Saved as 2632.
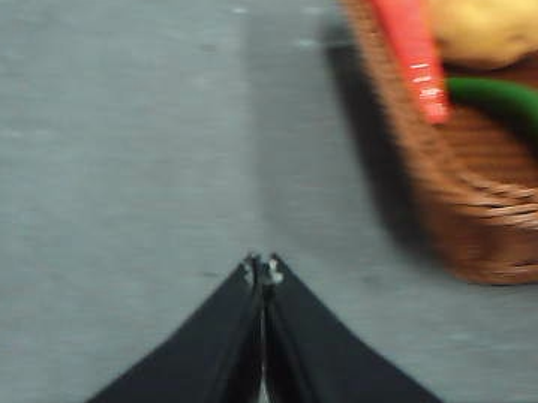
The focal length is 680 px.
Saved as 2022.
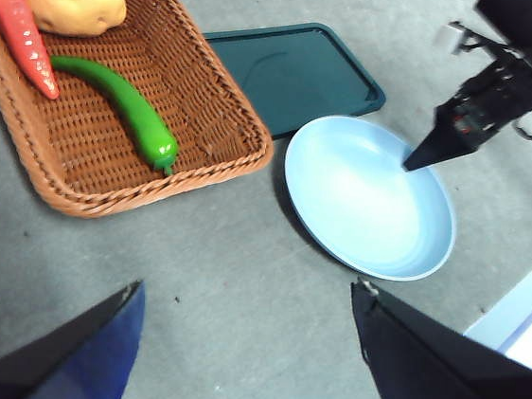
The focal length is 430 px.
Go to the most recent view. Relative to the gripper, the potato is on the left.
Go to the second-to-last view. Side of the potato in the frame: right.
